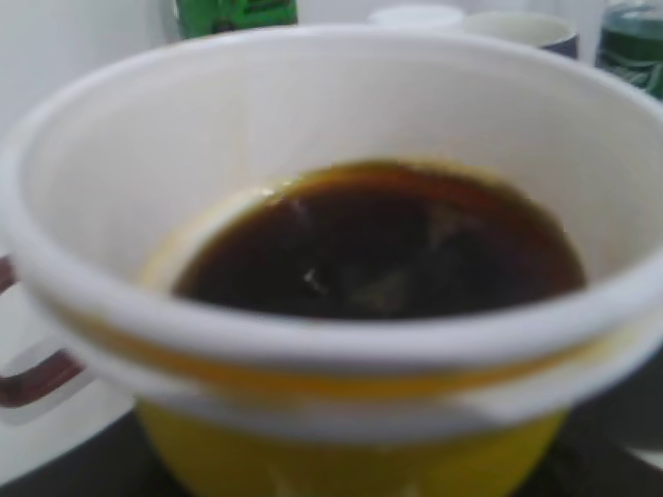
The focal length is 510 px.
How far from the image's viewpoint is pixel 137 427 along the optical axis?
8.1cm

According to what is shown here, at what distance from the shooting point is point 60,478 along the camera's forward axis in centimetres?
6.4

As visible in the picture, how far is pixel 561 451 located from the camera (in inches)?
2.82

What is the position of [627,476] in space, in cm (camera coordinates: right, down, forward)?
(3.7, 3.1, 6.5)

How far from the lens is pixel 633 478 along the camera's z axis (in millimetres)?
65

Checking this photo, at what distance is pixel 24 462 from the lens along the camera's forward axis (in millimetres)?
179

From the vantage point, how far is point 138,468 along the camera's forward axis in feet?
0.219

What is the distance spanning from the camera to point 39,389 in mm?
181

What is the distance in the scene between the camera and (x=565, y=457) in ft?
0.231

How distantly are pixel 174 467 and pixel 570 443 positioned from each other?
5.6 cm

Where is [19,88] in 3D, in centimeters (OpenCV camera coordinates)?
(-19.7, -9.0, 32.4)

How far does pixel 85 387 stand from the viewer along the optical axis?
20.4 cm

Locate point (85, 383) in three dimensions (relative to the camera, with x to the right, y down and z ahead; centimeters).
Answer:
(-9.8, 6.1, 20.6)
